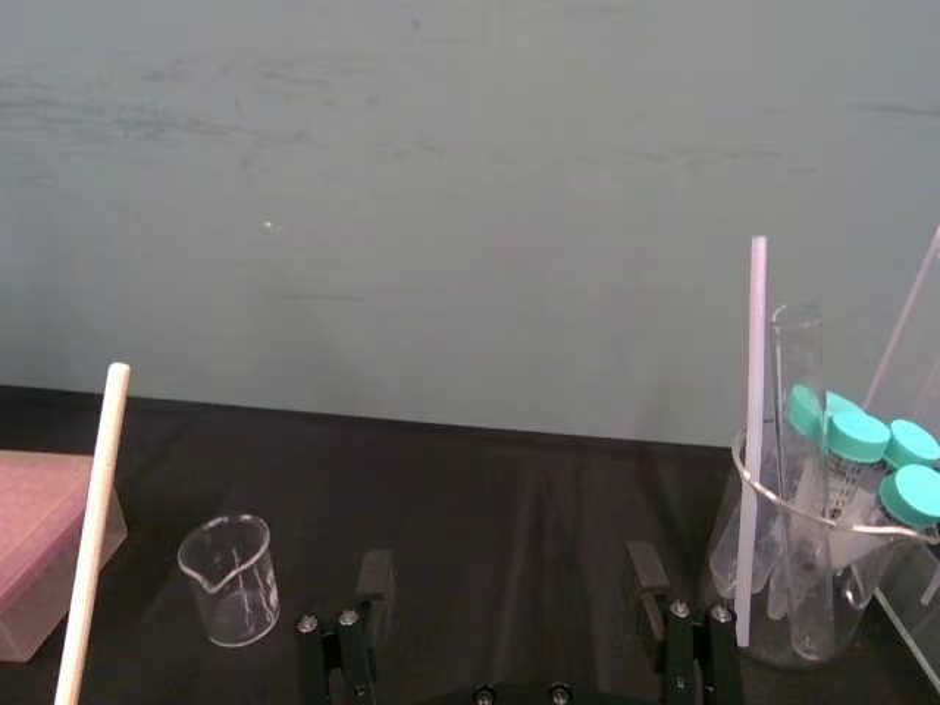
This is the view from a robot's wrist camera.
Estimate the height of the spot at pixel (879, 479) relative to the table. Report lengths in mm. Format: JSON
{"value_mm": 104}
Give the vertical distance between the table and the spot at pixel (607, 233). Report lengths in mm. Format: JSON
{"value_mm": 72}
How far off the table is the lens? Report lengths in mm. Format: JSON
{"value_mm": 257}
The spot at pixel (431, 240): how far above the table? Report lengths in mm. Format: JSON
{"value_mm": 51}
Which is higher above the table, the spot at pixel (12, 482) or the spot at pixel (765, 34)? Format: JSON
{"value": "spot at pixel (765, 34)"}
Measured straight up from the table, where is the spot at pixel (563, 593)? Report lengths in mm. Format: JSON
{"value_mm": 0}
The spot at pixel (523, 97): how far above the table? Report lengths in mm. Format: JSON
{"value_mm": 205}
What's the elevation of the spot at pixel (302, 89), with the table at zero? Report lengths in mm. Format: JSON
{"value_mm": 204}
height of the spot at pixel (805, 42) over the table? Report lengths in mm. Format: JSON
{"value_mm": 264}
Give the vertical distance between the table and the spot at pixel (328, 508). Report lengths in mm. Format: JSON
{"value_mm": 0}
